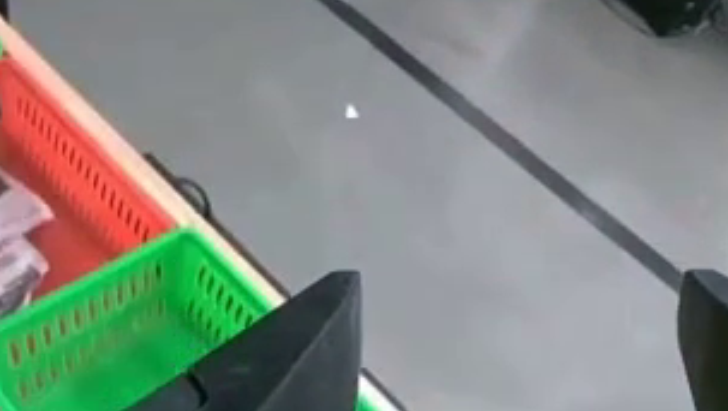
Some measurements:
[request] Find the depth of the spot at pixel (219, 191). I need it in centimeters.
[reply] ~162.0 centimeters
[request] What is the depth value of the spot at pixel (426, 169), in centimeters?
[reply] ~182.4 centimeters
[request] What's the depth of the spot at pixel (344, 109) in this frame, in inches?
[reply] ~74.5 inches
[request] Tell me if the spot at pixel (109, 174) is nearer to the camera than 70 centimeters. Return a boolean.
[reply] true
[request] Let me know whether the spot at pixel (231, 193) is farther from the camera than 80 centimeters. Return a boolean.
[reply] true
